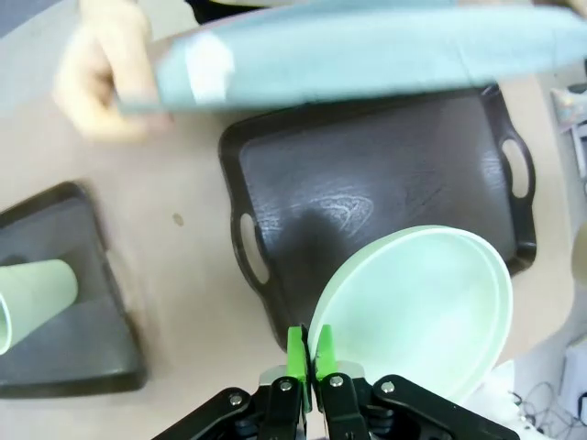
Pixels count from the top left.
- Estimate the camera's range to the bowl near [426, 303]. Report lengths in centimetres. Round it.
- 15 centimetres.
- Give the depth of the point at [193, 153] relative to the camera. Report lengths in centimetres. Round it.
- 38 centimetres.
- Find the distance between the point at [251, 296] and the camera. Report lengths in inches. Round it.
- 16 inches.
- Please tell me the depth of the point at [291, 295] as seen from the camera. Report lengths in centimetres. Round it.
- 39 centimetres.
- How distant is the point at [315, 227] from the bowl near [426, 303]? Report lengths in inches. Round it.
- 9 inches.
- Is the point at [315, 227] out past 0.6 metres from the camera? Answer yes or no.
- No.
